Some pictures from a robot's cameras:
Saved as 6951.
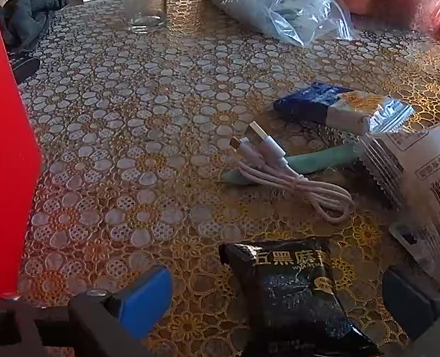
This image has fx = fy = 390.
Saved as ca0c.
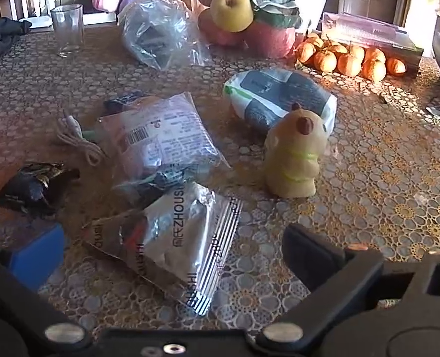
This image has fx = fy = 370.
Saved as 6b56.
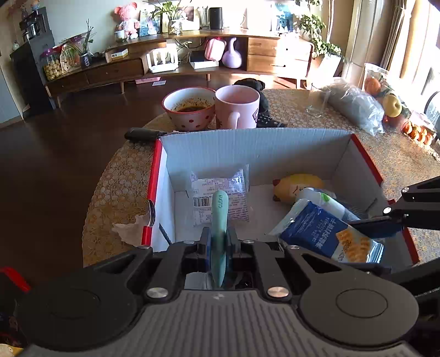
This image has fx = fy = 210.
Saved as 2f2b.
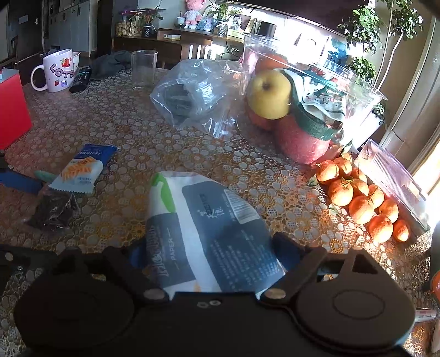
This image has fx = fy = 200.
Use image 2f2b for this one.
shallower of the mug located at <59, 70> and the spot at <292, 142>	the spot at <292, 142>
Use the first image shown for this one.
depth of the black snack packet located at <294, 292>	143 millimeters
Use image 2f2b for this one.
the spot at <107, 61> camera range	389 millimeters
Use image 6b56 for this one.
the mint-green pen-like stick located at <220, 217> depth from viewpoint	142 millimeters
